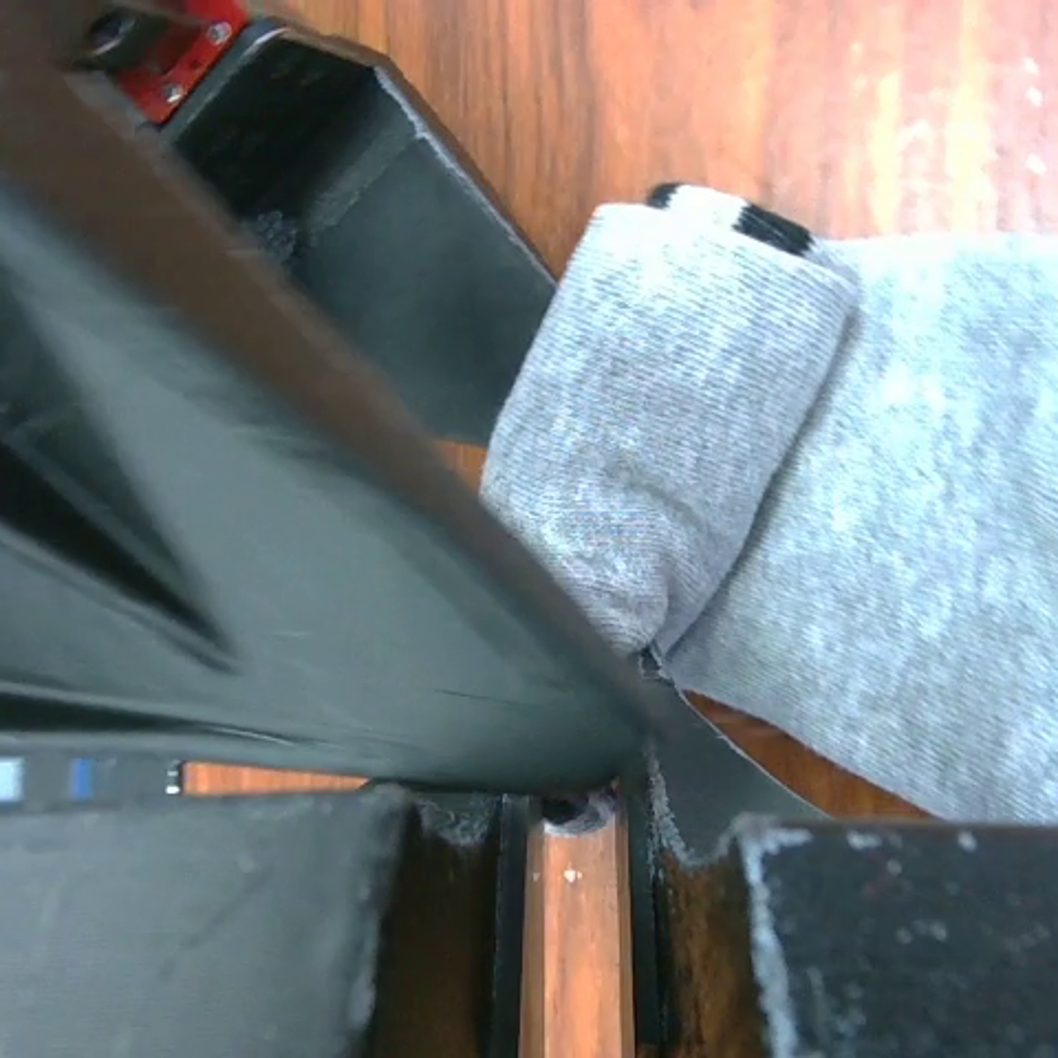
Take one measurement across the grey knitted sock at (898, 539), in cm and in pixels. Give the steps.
Physical size ≈ 8.4 cm
Opposite edges: (870, 779), (935, 238)
Size in pixels = √((935 − 870)² + (779 − 238)²) = 545 px
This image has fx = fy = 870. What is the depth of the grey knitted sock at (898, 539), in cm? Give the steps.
Distance from the camera = focal length × physical size ÷ size in pixels = 870 × 8.4 ÷ 545 = 13.4 cm
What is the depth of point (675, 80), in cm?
16.1
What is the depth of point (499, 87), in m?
0.189
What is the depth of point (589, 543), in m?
0.125
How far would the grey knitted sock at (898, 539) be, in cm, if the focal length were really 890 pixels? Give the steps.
Distance from the camera = focal length × physical size ÷ size in pixels = 890 × 8.4 ÷ 545 = 13.7 cm
